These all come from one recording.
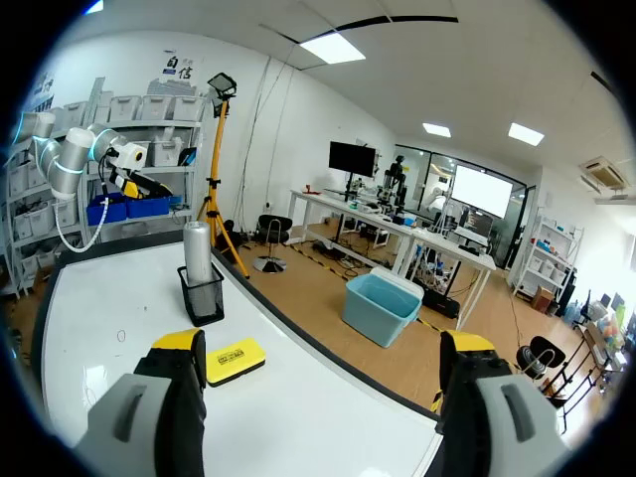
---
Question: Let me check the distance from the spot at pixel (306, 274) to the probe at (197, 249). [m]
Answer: 1.9

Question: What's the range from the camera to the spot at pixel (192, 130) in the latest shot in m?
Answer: 1.6

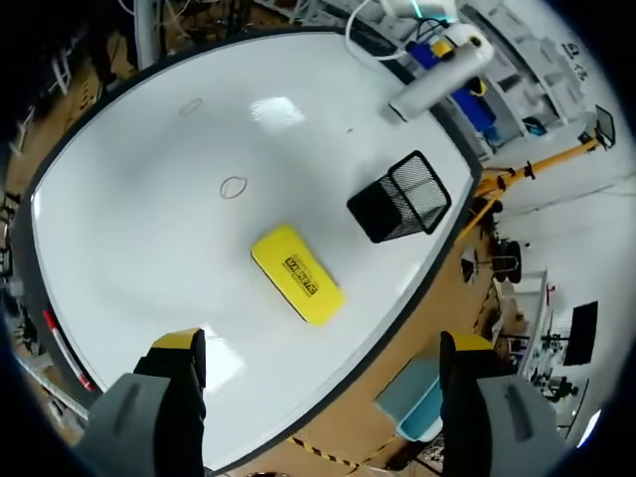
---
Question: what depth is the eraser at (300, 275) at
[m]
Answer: 0.2

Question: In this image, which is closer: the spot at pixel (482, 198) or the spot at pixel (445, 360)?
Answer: spot at pixel (445, 360)

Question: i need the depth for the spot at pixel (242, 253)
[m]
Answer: 0.2

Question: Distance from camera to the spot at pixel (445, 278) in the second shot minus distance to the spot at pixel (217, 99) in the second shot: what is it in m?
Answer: 1.2

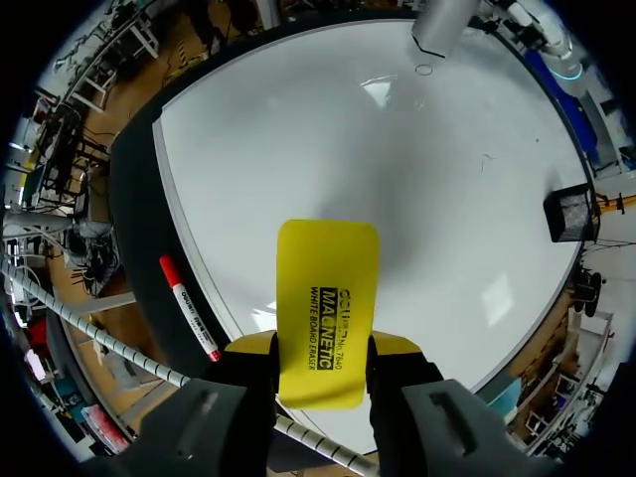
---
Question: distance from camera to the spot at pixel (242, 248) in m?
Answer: 0.2

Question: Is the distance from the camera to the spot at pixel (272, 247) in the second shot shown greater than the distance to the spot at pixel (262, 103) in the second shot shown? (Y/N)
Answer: N

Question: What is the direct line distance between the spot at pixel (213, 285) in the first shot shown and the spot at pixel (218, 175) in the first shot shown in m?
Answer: 2.4

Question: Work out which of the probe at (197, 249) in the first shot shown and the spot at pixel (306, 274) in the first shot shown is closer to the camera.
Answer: probe at (197, 249) in the first shot shown

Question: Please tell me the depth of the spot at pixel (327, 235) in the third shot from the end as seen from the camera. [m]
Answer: 3.5

